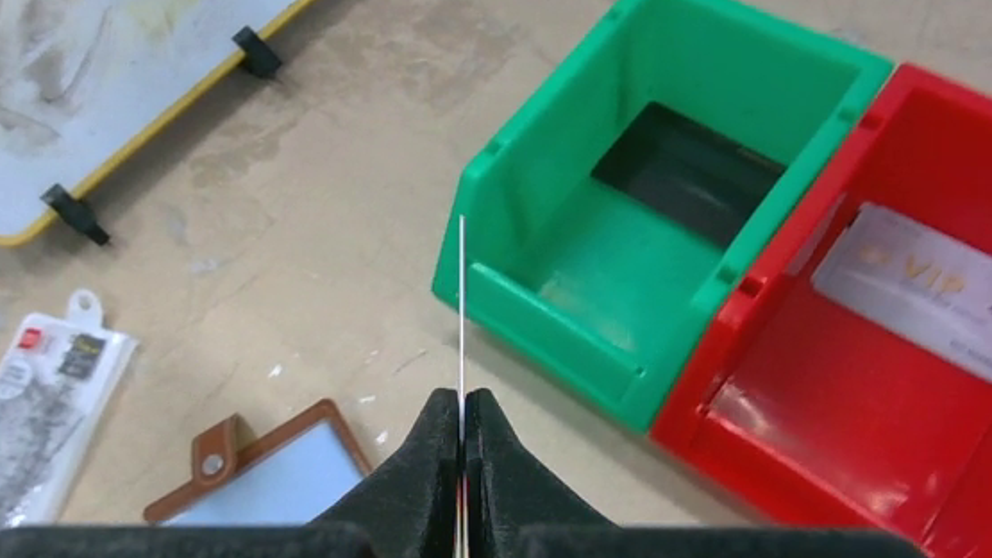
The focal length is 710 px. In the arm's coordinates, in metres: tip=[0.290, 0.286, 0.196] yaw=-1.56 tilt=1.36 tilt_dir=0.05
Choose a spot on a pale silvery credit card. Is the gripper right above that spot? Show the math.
Pale silvery credit card: pixel (894, 270)
Spot straight below the gripper: (541, 546)
Gap right in the picture: about 0.171 m
Gap up in the picture: about 0.114 m
Picture right, in the arm's axes = (cos(yaw), sin(yaw)) = (cos(-1.56), sin(-1.56)) = (0.011, -1.000)
Picture up, in the arm's axes = (-sin(yaw), cos(yaw)) = (1.000, 0.011)
Move = gap right * picture right + gap up * picture up = 0.171 * (0.011, -1.000) + 0.114 * (1.000, 0.011) = (0.116, -0.170) m
New position = tip + move = (0.290, 0.286) + (0.116, -0.170) = (0.406, 0.116) m
Length of the move = sqrt(0.116^2 + (-0.170)^2) = 0.206 m
Lined up (within 0.02 m)? 0.206 >= 0.02, so no
